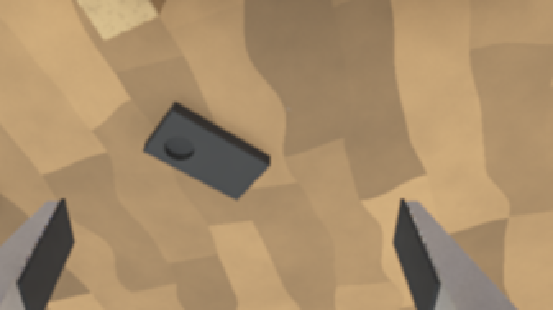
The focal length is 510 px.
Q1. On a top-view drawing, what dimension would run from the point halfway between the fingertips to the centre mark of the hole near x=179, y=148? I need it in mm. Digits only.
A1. 66

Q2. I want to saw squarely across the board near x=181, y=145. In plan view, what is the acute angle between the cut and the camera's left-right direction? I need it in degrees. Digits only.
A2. 52

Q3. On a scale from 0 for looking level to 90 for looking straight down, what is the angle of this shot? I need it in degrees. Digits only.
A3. 52

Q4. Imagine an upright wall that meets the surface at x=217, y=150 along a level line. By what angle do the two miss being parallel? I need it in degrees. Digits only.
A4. 90

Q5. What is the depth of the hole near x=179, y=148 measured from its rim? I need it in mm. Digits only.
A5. 6

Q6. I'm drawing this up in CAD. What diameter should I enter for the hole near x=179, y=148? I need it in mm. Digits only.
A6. 16

